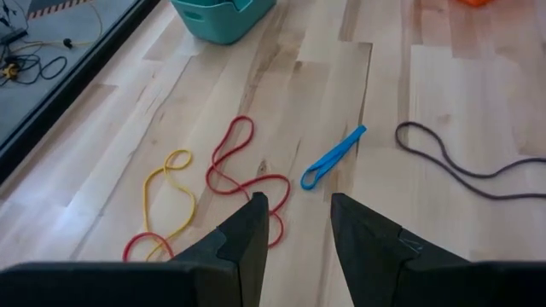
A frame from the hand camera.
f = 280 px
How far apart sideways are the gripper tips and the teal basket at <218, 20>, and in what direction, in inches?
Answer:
3.2 inches left, roughly.
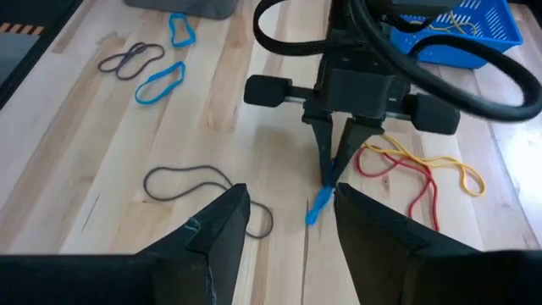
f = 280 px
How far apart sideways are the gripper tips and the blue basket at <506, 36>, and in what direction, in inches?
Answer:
11.5 inches right, roughly.
